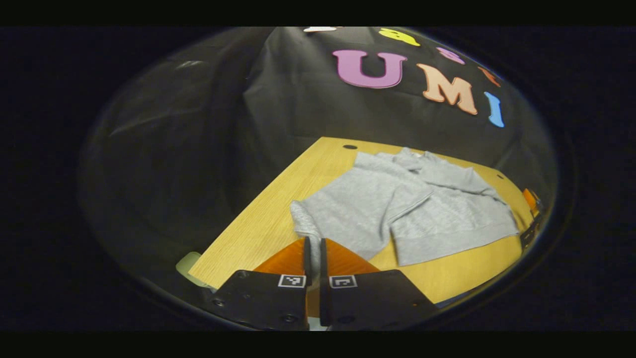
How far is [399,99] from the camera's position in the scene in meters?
0.517

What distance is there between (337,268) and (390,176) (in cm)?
29.0

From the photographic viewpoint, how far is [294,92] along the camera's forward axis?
58.2cm

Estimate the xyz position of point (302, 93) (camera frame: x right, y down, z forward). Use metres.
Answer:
(-0.065, -0.433, 0.583)

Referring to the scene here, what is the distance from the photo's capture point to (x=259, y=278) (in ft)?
0.219

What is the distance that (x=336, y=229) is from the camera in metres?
0.202

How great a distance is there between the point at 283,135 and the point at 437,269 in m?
0.752

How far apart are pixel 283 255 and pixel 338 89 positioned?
676 millimetres

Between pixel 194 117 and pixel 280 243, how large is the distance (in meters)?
0.477

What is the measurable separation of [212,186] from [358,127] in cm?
66.2

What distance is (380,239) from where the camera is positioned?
0.186m

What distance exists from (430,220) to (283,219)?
0.233 metres

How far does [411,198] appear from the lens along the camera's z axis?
0.251 m

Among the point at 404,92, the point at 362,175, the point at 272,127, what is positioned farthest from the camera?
the point at 272,127

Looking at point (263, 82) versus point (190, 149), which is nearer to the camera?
point (190, 149)

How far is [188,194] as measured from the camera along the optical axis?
405mm

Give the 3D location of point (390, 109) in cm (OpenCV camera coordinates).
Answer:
(30.9, -35.3, 55.6)

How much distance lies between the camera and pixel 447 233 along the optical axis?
175 mm

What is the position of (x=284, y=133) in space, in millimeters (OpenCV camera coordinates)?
(-154, -263, 700)

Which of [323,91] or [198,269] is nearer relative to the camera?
[198,269]

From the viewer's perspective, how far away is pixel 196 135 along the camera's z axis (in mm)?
372

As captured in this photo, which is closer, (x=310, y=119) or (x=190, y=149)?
(x=190, y=149)

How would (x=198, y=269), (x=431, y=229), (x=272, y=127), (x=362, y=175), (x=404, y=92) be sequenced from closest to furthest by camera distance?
(x=198, y=269) → (x=431, y=229) → (x=362, y=175) → (x=404, y=92) → (x=272, y=127)
